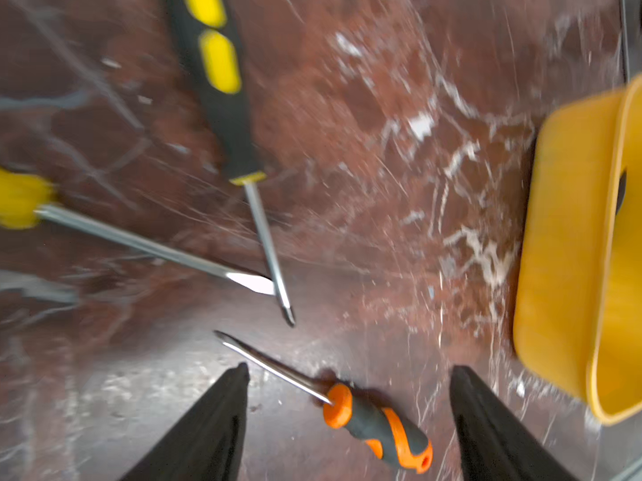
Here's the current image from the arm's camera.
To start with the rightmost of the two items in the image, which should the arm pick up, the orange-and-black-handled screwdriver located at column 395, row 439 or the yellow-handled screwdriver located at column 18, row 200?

the orange-and-black-handled screwdriver

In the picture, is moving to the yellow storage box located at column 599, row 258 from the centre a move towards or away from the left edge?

away from

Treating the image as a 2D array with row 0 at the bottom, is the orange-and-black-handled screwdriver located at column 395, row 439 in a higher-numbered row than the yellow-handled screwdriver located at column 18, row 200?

no

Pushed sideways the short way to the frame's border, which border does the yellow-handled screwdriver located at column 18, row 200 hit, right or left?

left

